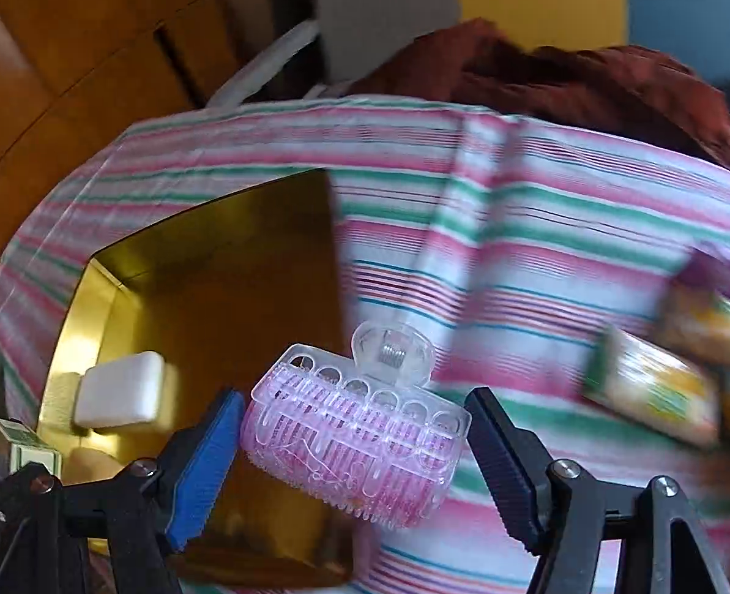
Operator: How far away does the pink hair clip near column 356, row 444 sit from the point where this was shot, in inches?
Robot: 4.0 in
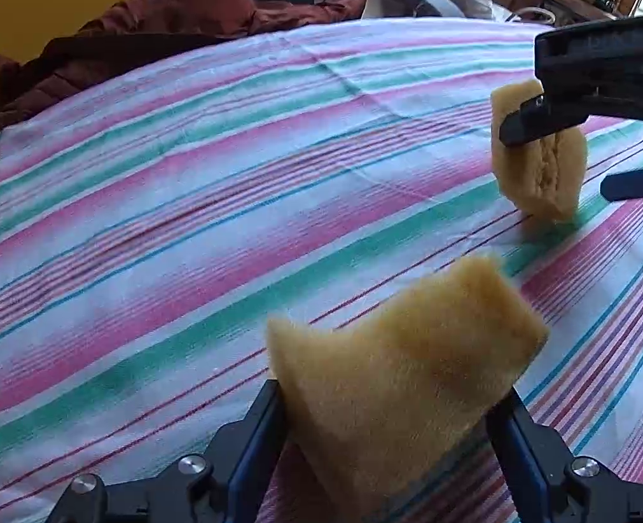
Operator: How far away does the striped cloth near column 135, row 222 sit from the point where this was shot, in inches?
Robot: 7.4 in
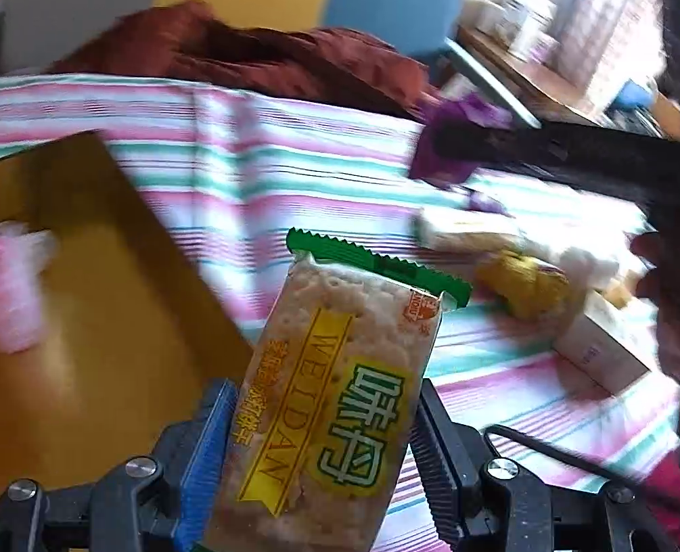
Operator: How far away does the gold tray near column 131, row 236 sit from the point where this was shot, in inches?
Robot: 10.0 in
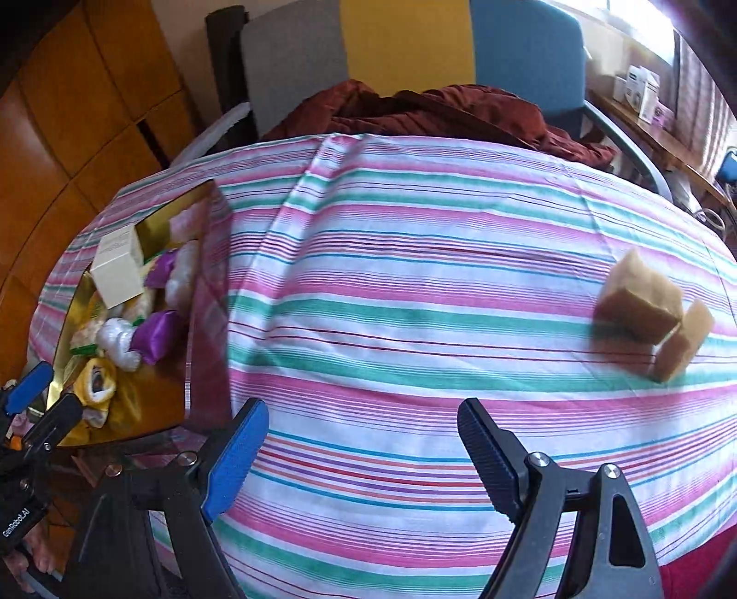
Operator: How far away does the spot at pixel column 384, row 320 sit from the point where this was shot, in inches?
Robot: 7.9 in
